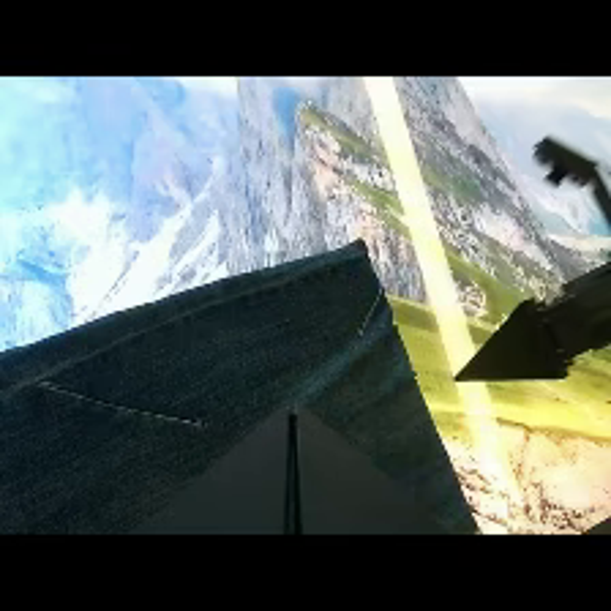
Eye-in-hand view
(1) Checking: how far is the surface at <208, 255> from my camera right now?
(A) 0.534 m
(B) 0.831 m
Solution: A
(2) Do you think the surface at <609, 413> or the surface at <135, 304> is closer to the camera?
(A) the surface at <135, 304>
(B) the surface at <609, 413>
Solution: A
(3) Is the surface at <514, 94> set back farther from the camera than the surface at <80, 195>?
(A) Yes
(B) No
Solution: A
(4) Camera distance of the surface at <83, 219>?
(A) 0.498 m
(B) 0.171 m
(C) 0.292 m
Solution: A
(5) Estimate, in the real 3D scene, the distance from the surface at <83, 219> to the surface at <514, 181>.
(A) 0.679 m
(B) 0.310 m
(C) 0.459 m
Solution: C
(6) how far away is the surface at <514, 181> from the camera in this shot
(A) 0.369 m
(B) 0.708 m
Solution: B
